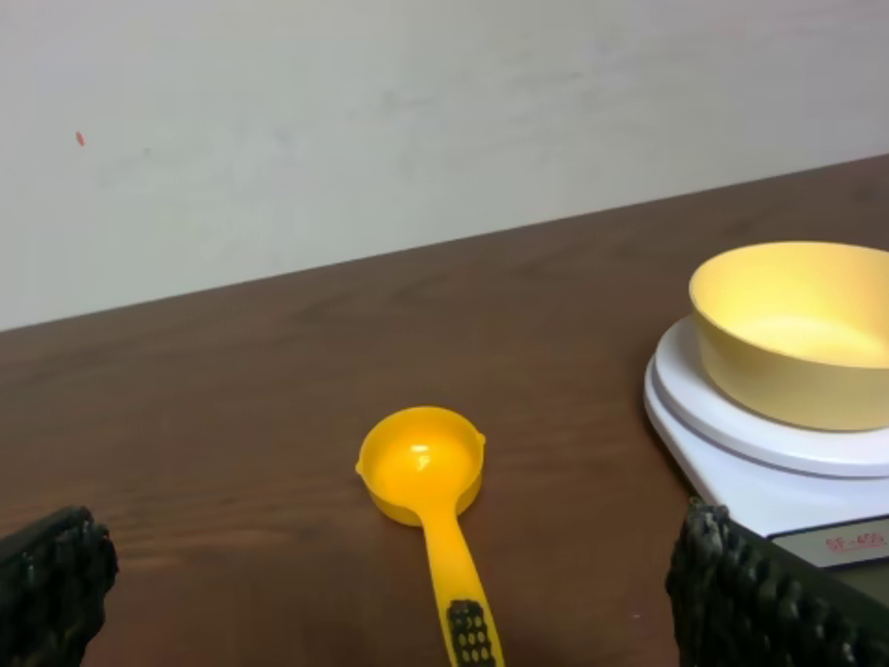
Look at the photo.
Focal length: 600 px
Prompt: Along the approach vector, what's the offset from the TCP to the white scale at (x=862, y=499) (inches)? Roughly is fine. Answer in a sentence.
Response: For the fingertips to be even with the white scale, the arm must advance 5 in.

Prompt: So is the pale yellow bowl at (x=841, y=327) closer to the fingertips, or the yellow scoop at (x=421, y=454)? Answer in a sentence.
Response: In the comparison of the pale yellow bowl and the yellow scoop at (x=421, y=454), the gripper's nearest is the yellow scoop.

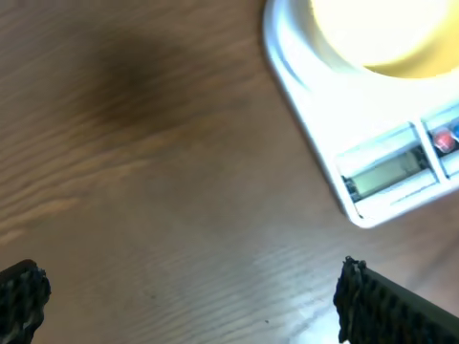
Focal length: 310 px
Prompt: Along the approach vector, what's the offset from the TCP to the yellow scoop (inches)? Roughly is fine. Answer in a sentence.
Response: For the fingertips to be even with the yellow scoop, the arm must advance 7 in.

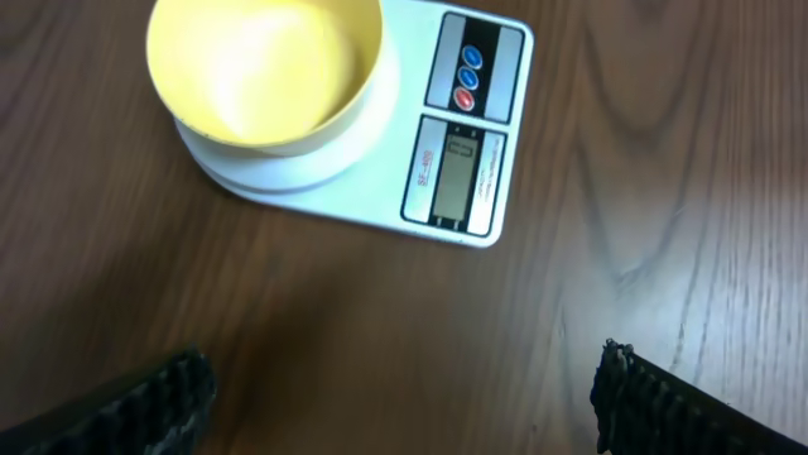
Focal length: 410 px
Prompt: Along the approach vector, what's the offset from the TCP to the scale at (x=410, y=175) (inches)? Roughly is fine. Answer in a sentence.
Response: For the fingertips to be even with the scale, the arm must advance 7 in.

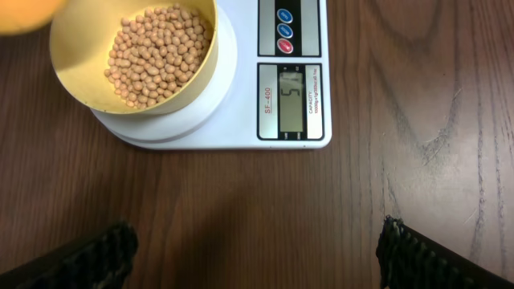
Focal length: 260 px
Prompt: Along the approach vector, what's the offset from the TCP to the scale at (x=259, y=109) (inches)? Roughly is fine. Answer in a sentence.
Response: For the fingertips to be even with the scale, the arm must advance 5 in.

